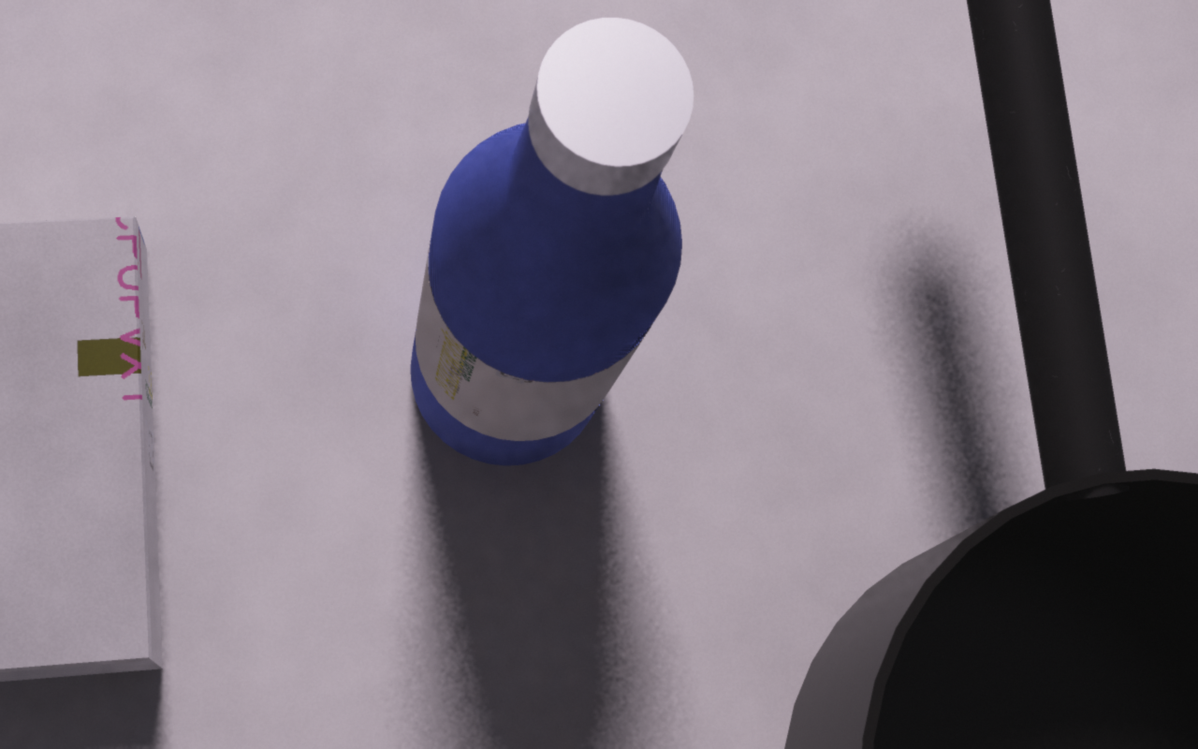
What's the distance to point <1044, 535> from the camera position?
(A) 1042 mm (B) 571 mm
B

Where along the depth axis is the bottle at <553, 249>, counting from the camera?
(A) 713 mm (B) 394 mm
B

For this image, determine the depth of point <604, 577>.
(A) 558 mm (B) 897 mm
A

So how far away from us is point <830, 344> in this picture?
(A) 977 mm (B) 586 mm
B

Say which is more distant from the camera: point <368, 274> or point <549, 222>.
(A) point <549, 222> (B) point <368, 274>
B

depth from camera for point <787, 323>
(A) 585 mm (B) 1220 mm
A

